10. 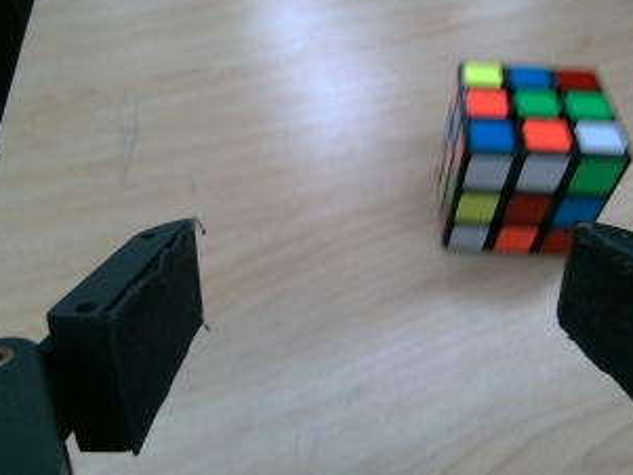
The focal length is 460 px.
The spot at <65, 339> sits 6.7 centimetres from the camera.
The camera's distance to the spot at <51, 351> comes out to 6.9 centimetres.
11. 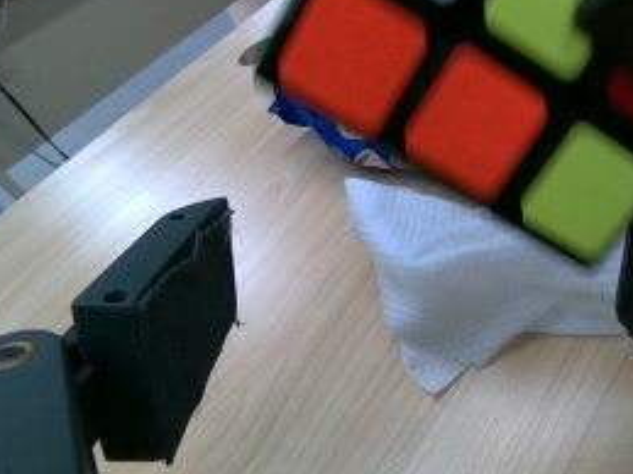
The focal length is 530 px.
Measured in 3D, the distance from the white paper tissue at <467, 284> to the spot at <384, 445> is 6.4 centimetres.
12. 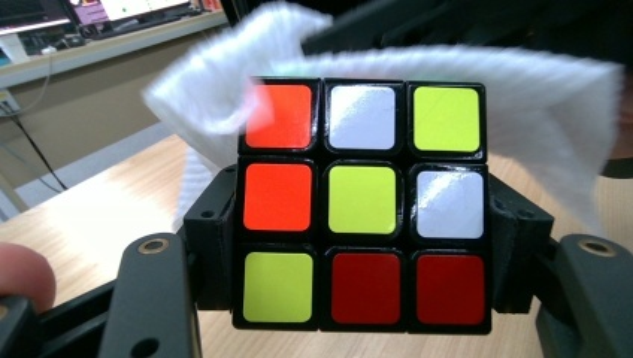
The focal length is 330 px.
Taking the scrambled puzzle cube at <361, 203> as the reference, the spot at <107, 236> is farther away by 25.3 centimetres.
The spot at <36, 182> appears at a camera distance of 131.1 centimetres.
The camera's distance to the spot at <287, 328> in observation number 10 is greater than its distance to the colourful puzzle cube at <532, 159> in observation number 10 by 2.6 centimetres.
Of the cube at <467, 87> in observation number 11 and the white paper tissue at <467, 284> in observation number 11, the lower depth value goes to the cube.
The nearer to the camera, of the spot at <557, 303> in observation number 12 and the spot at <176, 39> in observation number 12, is the spot at <557, 303> in observation number 12.
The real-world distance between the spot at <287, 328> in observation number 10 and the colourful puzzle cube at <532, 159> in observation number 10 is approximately 10.9 centimetres.
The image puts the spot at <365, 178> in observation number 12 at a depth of 7.9 centimetres.
